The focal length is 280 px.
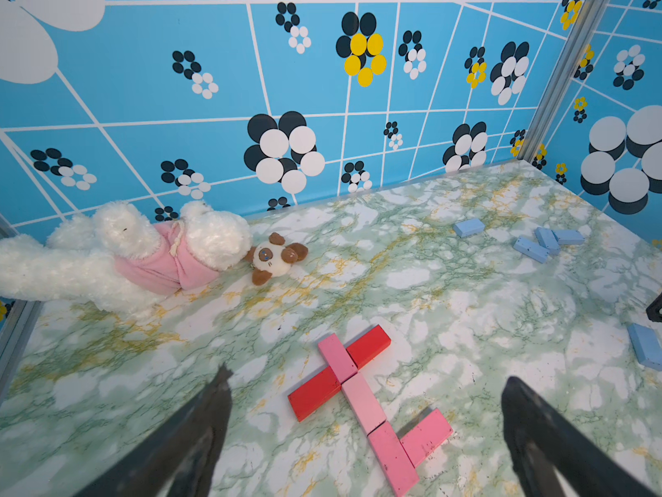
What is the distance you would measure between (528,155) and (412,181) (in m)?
0.448

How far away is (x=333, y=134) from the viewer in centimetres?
59.3

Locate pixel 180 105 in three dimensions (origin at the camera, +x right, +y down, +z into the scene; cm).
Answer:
(-24.2, -21.9, 47.1)

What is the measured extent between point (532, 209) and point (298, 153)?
56.0 cm

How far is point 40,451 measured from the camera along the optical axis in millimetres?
353

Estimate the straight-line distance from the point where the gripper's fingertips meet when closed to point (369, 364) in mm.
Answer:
325

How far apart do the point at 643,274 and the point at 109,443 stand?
2.884 feet

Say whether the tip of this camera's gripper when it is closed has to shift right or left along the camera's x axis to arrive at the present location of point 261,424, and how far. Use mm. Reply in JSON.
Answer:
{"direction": "left", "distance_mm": 93}

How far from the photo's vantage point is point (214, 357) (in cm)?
41.5

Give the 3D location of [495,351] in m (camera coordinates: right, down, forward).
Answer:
(0.249, 0.144, 0.399)

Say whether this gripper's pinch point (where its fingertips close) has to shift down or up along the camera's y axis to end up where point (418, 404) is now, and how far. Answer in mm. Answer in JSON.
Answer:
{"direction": "down", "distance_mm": 146}

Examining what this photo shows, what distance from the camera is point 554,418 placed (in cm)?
7.0

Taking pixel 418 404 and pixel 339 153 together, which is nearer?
pixel 418 404

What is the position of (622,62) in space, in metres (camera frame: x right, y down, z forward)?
(0.684, -0.409, 0.556)

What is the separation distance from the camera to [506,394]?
8.8cm

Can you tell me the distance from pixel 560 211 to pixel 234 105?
2.437 feet

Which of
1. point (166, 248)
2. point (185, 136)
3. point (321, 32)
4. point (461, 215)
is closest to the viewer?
point (166, 248)

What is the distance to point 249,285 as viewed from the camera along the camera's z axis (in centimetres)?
49.6

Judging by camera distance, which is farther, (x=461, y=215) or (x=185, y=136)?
(x=461, y=215)

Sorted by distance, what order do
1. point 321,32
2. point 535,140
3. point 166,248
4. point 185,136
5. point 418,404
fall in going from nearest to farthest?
point 418,404, point 166,248, point 321,32, point 185,136, point 535,140

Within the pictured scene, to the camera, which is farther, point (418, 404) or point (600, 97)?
point (600, 97)

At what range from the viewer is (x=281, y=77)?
49.1cm

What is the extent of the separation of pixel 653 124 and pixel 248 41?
0.861 meters

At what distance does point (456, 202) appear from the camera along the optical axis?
636 millimetres

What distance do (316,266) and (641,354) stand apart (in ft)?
1.722

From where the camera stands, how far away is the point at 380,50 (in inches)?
20.16

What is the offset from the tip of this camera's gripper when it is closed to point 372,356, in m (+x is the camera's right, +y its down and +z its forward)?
(0.051, 0.097, 0.301)
